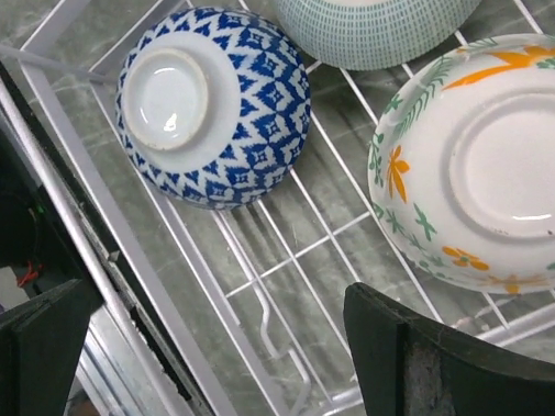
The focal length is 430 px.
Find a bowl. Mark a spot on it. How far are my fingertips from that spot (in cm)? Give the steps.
Where the fingertips would meet: pixel (223, 284), depth ~ 14.9 cm
Bowl: pixel (472, 165), depth ~ 16.5 cm
Forward = object depth - fingertip depth = 16.5 - 14.9 = 1.6 cm
Right of the fingertips ~ 9.5 cm
Down from the fingertips ~ -4.4 cm
Distance = sqrt(forward**2 + right**2 + down**2) = sqrt(1.6**2 + 9.5**2 + (-4.4)**2) = 10.6 cm
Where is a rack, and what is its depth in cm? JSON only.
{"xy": [508, 321], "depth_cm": 25.7}
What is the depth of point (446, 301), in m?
0.268
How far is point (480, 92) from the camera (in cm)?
16.5
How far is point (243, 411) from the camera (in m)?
0.337
